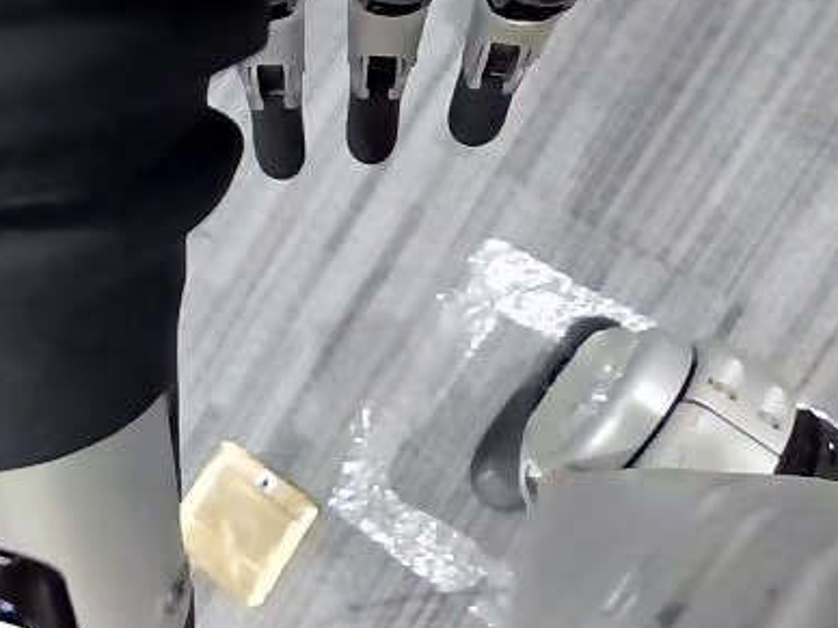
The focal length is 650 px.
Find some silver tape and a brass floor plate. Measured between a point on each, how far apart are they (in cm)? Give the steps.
Silver tape: at (536, 285), depth ≈ 57.9 cm
Brass floor plate: at (249, 521), depth ≈ 57.2 cm
Offset in the image plane ≈ 32.6 cm
Depth offset = 57.9 − 57.2 = 0.7 cm
Straight-line distance = √(offset in the image plane² + depth offset²) = √(32.6² + 0.7²) = 32.6 cm
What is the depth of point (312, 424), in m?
0.589
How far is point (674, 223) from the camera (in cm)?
57.1
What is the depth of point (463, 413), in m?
0.575
